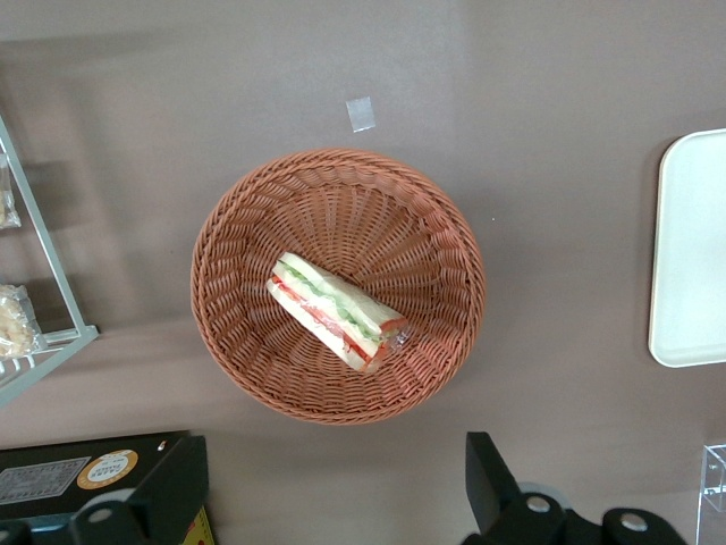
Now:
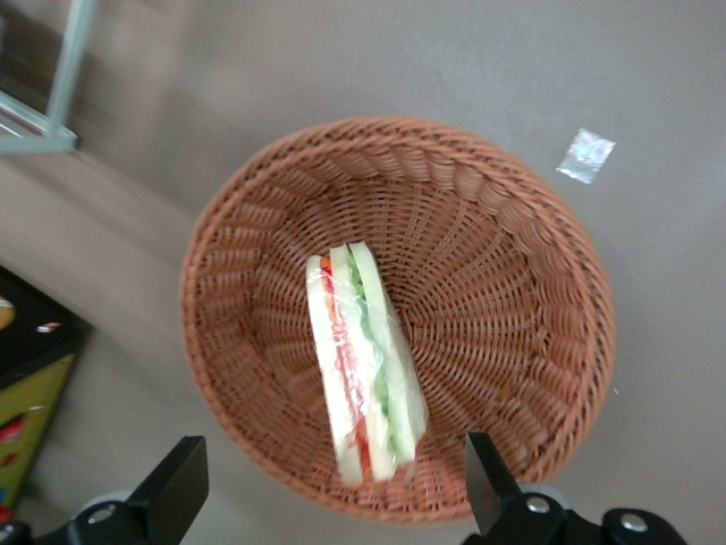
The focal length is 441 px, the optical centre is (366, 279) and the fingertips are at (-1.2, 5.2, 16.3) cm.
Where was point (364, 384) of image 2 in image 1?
[333, 318]
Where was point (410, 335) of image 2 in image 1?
[355, 282]
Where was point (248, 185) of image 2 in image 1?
[202, 271]
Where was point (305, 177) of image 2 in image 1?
[229, 243]
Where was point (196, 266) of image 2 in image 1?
[210, 336]
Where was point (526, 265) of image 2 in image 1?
[380, 193]
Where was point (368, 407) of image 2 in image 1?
[342, 326]
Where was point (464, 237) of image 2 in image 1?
[336, 206]
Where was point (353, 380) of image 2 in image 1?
[328, 321]
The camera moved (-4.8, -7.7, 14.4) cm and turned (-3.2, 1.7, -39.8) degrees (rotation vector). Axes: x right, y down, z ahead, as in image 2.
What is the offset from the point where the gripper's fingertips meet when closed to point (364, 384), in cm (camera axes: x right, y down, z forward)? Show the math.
In image 1: (333, 318)
Lens distortion: small
Corrected for the turn = (333, 318) rotated by (3.2, -1.7, 39.8) degrees = (312, 261)
Disparity in y = 261 - 384 = -123 px
Pixels from centre = 261 - 279 = -18 px
Depth = (focal length * move down - pixels from centre * move ahead) / disparity = (441 * (-7.7) - (-18) * 14.4) / (-123) = (-3395.7 - (-259.2)) / (-123) = -3136.5 / (-123) = 25.5 cm
Right of the camera = (x - centre x) * depth / focal length = (364 - 366) * 25.5 / 441 = -0.1 cm
Down from the camera = (y - centre y) * depth / focal length = (384 - 279) * 25.5 / 441 = 6.1 cm
From the fingertips = (right, down, depth) - fingertips = (-0.1, 6.1, 25.5) - (-1.2, 5.2, 16.3) = (1.1, 0.9, 9.2) cm
Between the fingers? no
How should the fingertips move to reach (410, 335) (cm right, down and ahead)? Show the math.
In image 1: (355, 282)
Lens distortion: small
Corrected for the turn = (355, 282) rotated by (3.2, -1.7, 39.8) degrees = (352, 247)
Disparity in y = 247 - 335 = -88 px
Pixels from centre = 247 - 279 = -32 px
Depth = (focal length * move down - pixels from centre * move ahead) / disparity = (441 * (-7.7) - (-32) * 14.4) / (-88) = (-3395.7 - (-460.8)) / (-88) = -2934.9 / (-88) = 33.4 cm
Right of the camera = (x - centre x) * depth / focal length = (410 - 366) * 33.4 / 441 = 3.3 cm
Down from the camera = (y - centre y) * depth / focal length = (335 - 279) * 33.4 / 441 = 4.2 cm
From the fingertips = (right, down, depth) - fingertips = (3.3, 4.2, 33.4) - (-1.2, 5.2, 16.3) = (4.5, -1.0, 17.1) cm
Between the fingers? no
